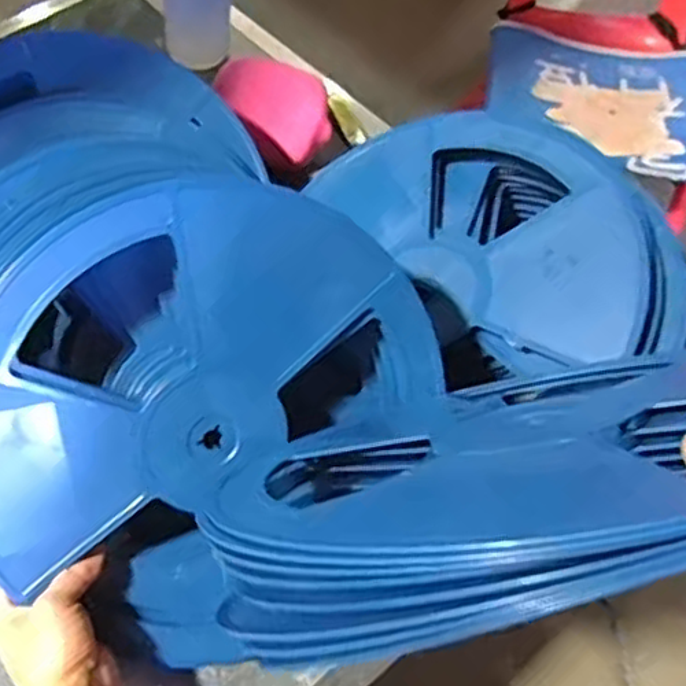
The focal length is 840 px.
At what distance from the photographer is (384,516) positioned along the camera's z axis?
490mm

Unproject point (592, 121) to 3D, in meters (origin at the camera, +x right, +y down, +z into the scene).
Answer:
(0.329, -0.297, 1.194)

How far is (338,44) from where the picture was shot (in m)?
1.77

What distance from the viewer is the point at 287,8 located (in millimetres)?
1797

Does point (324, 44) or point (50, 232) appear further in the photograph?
point (324, 44)

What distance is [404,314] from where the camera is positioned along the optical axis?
562 mm

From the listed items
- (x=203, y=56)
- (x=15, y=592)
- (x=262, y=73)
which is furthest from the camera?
(x=203, y=56)

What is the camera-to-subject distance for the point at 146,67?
28.16 inches

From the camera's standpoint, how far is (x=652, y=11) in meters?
1.37

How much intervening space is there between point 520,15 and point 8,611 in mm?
1144

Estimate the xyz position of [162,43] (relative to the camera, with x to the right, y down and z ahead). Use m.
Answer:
(-0.202, -0.333, 0.928)

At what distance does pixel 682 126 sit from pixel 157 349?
93.3 centimetres

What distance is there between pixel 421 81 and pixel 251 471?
1.34 metres

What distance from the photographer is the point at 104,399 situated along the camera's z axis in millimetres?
511

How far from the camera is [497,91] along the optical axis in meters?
1.24

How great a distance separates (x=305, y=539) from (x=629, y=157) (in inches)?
34.98

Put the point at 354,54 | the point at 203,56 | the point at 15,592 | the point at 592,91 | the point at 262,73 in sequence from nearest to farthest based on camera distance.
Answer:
the point at 15,592, the point at 262,73, the point at 203,56, the point at 592,91, the point at 354,54

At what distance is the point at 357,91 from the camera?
5.754ft

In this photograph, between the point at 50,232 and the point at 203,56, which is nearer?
the point at 50,232

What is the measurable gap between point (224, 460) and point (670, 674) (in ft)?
2.61

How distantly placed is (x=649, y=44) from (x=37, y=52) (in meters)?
1.00

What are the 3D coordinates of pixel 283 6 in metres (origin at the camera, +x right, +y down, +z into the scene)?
(-0.130, -0.709, 1.795)

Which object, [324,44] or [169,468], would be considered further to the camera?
[324,44]
